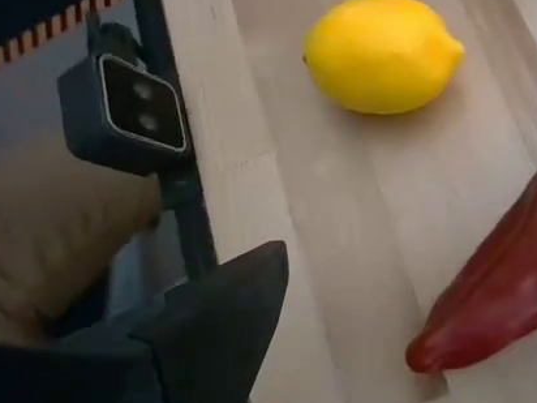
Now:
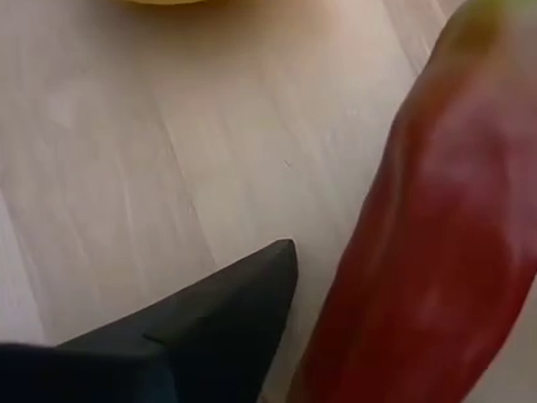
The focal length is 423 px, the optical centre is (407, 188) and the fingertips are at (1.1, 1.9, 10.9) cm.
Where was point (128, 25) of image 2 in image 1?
[356, 125]
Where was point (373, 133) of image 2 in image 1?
[503, 188]
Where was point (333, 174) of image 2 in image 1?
[476, 209]
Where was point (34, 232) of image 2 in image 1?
[307, 238]
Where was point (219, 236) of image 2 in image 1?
[409, 242]
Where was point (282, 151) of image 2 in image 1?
[446, 196]
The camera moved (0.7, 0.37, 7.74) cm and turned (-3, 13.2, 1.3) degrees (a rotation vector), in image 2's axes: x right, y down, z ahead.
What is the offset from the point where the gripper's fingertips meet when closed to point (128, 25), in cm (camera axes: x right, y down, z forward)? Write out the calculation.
In image 1: (356, 125)
Lens distortion: small
Corrected for the turn = (356, 125) rotated by (3, -13.2, -1.3) degrees = (250, 100)
Parallax in x = 250 - 128 = 122 px
Pixels from centre = 250 - 407 = -157 px
Depth = (focal length * move right - pixels from centre * move ahead) / parallax = (423 * 0.7 - (-157) * 7.74) / 122 = (296.1 - (-1215.18)) / 122 = 1511.28 / 122 = 12.4 cm
Right of the camera ~ -8.3 cm
Down from the camera ~ -4.9 cm
From the fingertips = (right, down, depth) - fingertips = (-8.3, -4.9, 12.4) - (1.1, 1.9, 10.9) = (-9.4, -6.8, 1.5) cm
Between the fingers? no
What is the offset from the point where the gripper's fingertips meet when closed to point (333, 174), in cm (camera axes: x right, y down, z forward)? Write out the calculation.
In image 1: (476, 209)
Lens distortion: small
Corrected for the turn = (476, 209) rotated by (3, -13.2, -1.3) degrees = (378, 186)
Parallax in x = 378 - 333 = 45 px
Pixels from centre = 378 - 407 = -29 px
Depth = (focal length * move right - pixels from centre * move ahead) / parallax = (423 * 0.7 - (-29) * 7.74) / 45 = (296.1 - (-224.46)) / 45 = 520.56 / 45 = 11.6 cm
Right of the camera = (x - centre x) * depth / focal length = (333 - 407) * 11.6 / 423 = -2.0 cm
Down from the camera = (y - centre y) * depth / focal length = (174 - 188) * 11.6 / 423 = -0.4 cm
From the fingertips = (right, down, depth) - fingertips = (-2.0, -0.4, 11.6) - (1.1, 1.9, 10.9) = (-3.1, -2.3, 0.7) cm
Between the fingers? no
